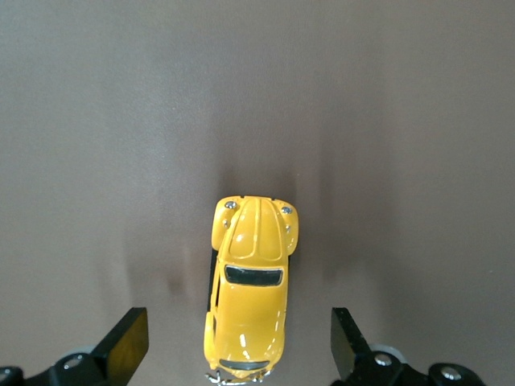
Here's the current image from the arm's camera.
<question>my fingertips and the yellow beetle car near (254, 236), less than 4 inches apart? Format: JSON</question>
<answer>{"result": true}</answer>
